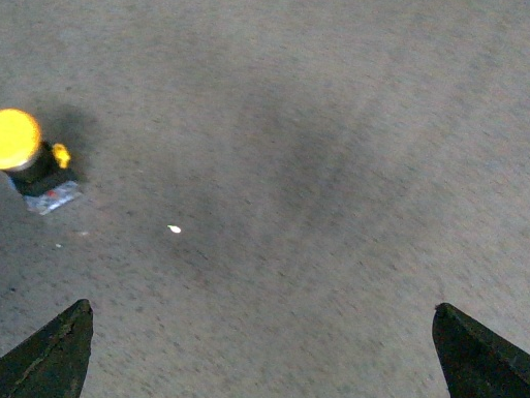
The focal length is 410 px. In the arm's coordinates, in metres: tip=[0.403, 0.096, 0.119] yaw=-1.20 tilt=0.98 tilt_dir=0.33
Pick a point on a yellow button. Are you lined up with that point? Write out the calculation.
Yellow button: at (5, 139)
Where the gripper would land if lowered vertically: (222, 377)
Offset right in the image ≈ -0.119 m
Offset up in the image ≈ 0.105 m
Image right, in the arm's axes = (cos(yaw), sin(yaw)) = (cos(-1.20), sin(-1.20)) = (0.362, -0.932)
Image up, in the arm's axes = (-sin(yaw), cos(yaw)) = (0.932, 0.362)
Move = offset right * image right + offset up * image up = -0.119 * (0.362, -0.932) + 0.105 * (0.932, 0.362) = (0.055, 0.149) m
Target = tip + move = (0.403, 0.096) + (0.055, 0.149) = (0.458, 0.245) m
Length of the move = sqrt(0.055^2 + 0.149^2) = 0.159 m
Lined up (within 0.02 m)? 0.159 >= 0.02, so no
